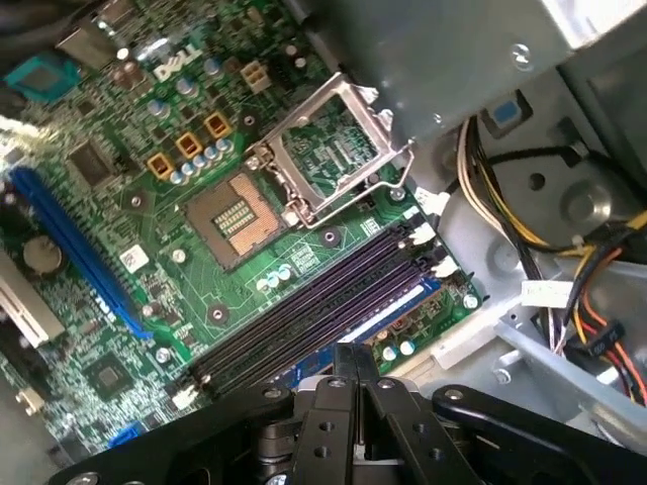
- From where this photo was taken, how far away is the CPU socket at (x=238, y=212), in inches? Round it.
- 8 in
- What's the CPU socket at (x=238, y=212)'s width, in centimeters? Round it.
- 4 cm
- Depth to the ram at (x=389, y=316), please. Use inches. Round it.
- 8 in
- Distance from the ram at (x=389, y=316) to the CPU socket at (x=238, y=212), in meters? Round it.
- 0.10 m
